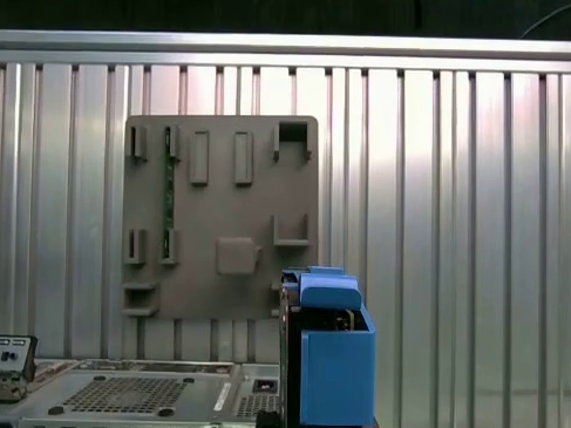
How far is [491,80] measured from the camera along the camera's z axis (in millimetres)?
517

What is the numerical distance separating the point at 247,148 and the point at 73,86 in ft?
0.68

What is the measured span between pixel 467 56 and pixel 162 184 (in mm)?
364

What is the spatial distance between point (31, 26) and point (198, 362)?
128.9 centimetres

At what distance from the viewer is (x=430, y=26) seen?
1.37 metres

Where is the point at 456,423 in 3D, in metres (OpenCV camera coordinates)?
(0.186, 0.229, 0.490)

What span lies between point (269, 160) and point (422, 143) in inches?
6.68

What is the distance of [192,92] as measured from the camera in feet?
1.68

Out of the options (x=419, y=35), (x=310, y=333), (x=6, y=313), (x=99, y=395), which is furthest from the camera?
(x=419, y=35)

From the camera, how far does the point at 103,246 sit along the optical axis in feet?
1.64

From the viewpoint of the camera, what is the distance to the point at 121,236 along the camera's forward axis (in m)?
0.50

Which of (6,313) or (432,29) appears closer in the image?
(6,313)

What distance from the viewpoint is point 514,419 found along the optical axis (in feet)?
1.61

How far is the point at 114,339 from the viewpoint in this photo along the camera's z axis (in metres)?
0.49

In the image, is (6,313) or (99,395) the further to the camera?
(6,313)

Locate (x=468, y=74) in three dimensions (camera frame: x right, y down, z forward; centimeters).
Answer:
(20.4, -15.5, 52.0)

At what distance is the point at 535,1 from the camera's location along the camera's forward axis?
1381 mm
